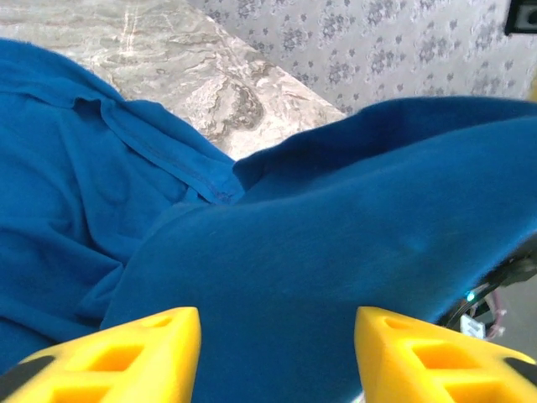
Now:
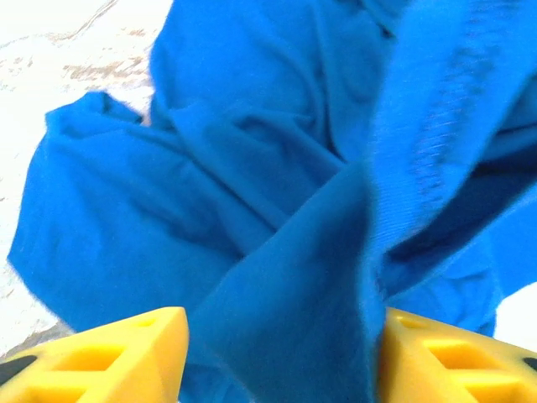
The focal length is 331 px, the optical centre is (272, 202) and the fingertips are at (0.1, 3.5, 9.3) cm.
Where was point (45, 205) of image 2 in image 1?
out of view
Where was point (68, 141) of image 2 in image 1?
out of view
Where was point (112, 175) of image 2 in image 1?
out of view
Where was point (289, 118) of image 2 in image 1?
[42, 223]
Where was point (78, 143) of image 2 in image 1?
out of view
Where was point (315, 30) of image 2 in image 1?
[63, 144]
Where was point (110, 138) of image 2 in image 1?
out of view
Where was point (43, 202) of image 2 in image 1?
out of view
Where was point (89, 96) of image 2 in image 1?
out of view
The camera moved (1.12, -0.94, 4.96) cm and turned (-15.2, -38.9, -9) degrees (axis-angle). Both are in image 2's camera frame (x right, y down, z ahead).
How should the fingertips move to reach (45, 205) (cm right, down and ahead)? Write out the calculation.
In image 1: out of view, so can't triangulate
Estimated depth ≈ 22.9 cm
Right of the camera ≈ -15.9 cm
Down from the camera ≈ 0.2 cm
Offset = (right, down, depth) − fingertips = (-15.9, 0.2, 22.9) − (0.1, 3.5, 9.3) = (-16.0, -3.3, 13.6) cm
Is that point where the fingertips would close? no
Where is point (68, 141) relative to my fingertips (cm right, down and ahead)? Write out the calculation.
In image 1: out of view, so can't triangulate
Estimated depth ≈ 21.3 cm
Right of the camera ≈ -13.3 cm
Down from the camera ≈ -4.0 cm
Offset = (right, down, depth) − fingertips = (-13.3, -4.0, 21.3) − (0.1, 3.5, 9.3) = (-13.4, -7.5, 12.0) cm
Is that point where the fingertips would close? no
